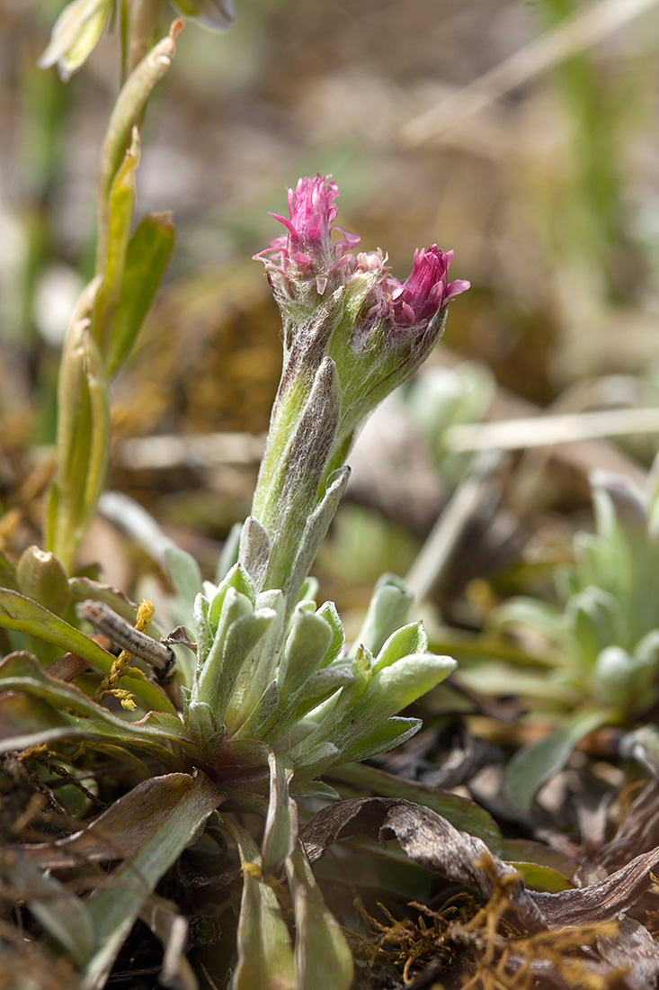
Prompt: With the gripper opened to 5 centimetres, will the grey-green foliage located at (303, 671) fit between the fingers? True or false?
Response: True

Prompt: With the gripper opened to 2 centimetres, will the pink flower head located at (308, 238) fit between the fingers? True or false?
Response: True

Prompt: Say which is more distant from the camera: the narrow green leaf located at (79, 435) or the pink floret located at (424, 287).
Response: The narrow green leaf

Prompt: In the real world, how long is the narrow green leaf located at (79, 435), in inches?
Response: Roughly 1.1 inches

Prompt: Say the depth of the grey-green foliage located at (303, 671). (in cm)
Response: Roughly 9.6 centimetres

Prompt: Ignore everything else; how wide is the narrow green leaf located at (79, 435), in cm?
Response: Roughly 0.5 centimetres

